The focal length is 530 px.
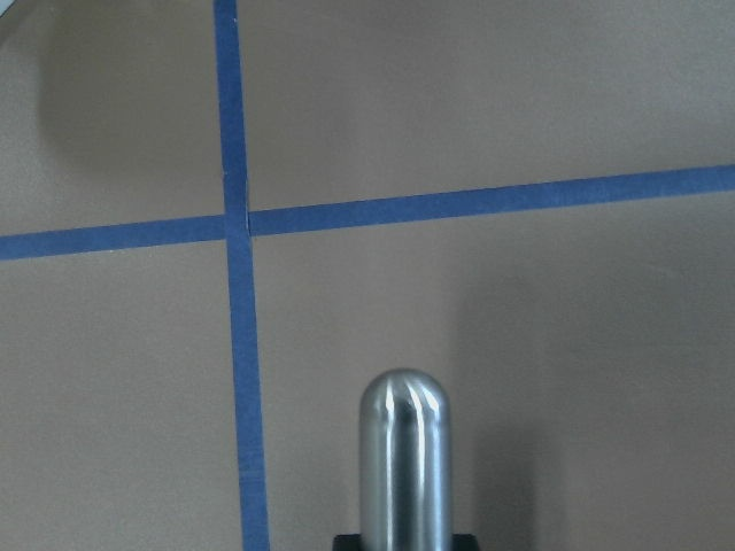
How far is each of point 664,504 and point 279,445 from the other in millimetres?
137

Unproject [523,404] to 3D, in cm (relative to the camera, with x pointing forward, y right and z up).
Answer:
(19.1, 5.5, -4.5)

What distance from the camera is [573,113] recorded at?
0.657 feet

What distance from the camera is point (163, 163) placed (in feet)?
0.691

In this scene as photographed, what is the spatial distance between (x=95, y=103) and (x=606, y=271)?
209 mm

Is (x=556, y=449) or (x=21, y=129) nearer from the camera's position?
(x=556, y=449)

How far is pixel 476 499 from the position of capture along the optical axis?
188 mm

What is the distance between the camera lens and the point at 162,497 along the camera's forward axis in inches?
7.78

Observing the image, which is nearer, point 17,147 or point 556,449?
point 556,449

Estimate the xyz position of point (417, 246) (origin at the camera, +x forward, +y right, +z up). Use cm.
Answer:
(20.0, 1.8, 1.2)

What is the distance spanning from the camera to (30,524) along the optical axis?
0.658ft

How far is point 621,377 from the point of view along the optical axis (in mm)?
189

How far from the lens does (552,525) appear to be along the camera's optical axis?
186mm

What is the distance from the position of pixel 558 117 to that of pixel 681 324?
8.7 cm

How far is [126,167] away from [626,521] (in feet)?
0.745

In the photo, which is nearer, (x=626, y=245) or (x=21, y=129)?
(x=626, y=245)

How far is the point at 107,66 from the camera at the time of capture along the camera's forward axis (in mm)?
217

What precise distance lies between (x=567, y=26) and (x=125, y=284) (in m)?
0.197

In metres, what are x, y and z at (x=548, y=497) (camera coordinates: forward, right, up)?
(0.187, 0.063, -0.077)

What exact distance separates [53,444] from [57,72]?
14.9 cm

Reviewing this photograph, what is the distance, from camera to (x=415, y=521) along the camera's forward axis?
170 millimetres
